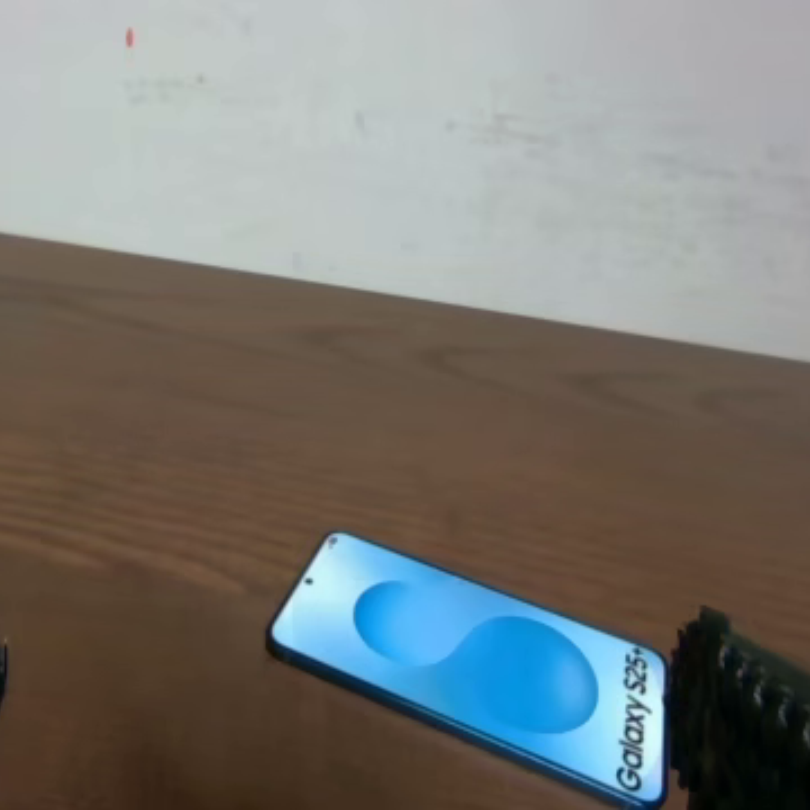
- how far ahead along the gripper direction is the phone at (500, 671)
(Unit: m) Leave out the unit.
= 0.148
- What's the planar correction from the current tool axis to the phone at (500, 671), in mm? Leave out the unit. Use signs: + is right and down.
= (68, 155)
